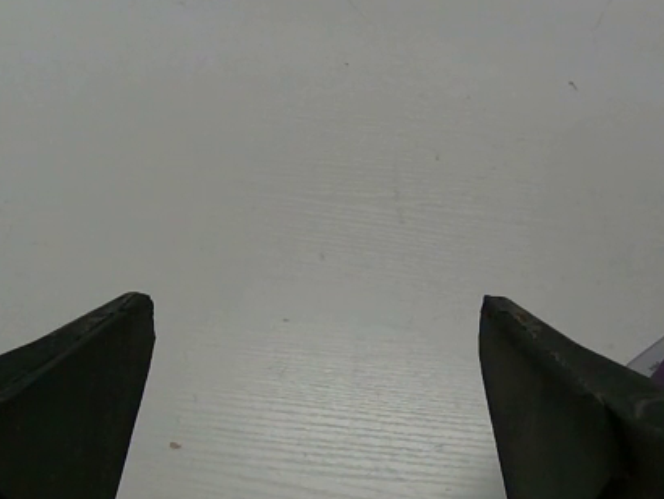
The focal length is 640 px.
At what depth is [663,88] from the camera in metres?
0.521

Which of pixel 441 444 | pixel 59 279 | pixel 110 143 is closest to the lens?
pixel 441 444

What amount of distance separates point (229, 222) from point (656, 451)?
400 millimetres

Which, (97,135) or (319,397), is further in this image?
(97,135)

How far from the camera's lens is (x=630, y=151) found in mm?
490

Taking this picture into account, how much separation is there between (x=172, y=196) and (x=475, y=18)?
1.001 feet

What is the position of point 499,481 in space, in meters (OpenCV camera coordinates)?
(0.099, 0.137, 0.375)

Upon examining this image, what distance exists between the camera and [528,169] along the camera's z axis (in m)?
0.479

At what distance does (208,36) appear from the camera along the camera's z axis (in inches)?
20.95

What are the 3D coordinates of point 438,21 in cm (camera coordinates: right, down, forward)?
(9.3, -19.8, 54.8)

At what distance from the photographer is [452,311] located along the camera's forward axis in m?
0.424

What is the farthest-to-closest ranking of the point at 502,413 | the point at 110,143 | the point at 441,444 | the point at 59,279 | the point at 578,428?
the point at 110,143 > the point at 59,279 > the point at 441,444 > the point at 502,413 > the point at 578,428

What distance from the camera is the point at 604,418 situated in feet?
0.259

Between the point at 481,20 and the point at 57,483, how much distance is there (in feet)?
1.761

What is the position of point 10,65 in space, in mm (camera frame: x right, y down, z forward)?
(-261, -149, 512)

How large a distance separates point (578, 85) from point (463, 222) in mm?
173

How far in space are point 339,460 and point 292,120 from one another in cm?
25.6

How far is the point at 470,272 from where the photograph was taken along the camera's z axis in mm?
438

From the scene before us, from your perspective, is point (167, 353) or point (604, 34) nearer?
point (167, 353)

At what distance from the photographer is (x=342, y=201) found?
0.461 metres

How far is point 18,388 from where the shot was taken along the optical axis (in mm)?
89

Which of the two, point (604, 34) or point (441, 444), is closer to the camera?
point (441, 444)

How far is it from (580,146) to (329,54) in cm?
21.5
